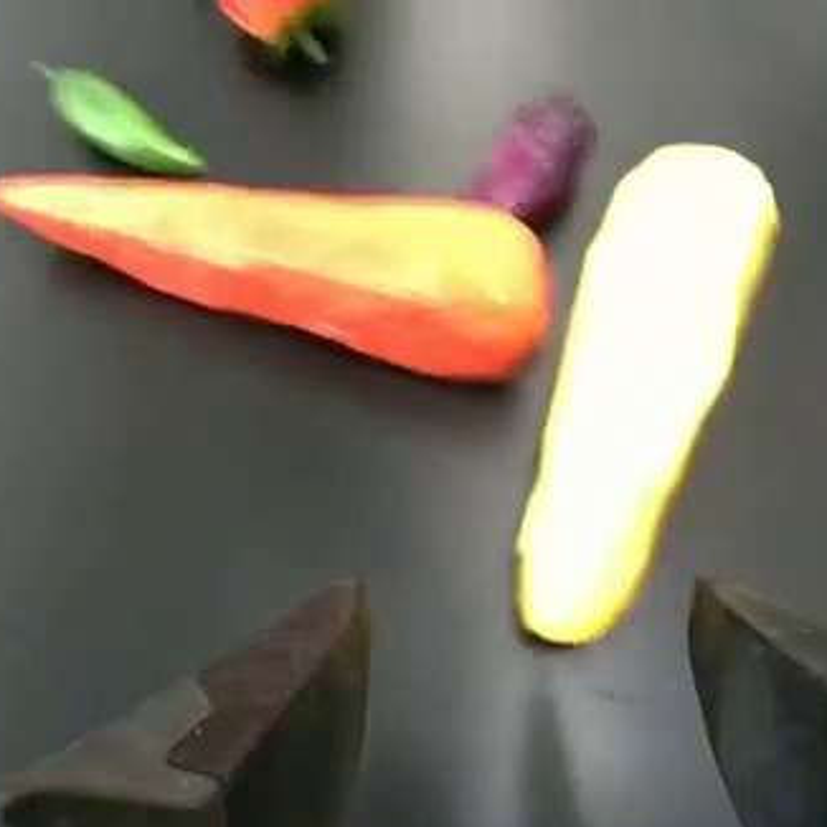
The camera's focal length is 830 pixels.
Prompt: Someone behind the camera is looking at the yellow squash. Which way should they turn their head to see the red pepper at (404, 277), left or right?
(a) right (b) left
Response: (b)

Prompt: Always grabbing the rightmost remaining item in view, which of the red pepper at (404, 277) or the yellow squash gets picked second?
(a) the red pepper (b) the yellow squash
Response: (a)

